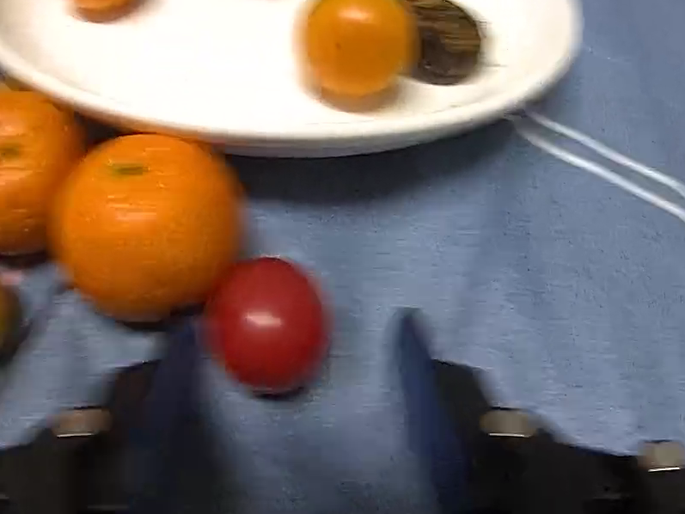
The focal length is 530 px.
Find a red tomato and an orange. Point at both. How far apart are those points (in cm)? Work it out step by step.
Red tomato: pixel (262, 318), depth ≈ 10.6 cm
Orange: pixel (148, 213), depth ≈ 10.7 cm
Offset in the image plane ≈ 3.2 cm
Depth offset = 10.7 − 10.6 = 0.1 cm
Distance = √(offset in the image plane² + depth offset²) = √(3.2² + 0.1²) = 3.2 cm
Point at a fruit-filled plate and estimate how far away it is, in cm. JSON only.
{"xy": [224, 39], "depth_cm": 19.4}
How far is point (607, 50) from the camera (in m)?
0.228
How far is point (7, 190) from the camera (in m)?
0.115
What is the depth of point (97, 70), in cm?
17.6
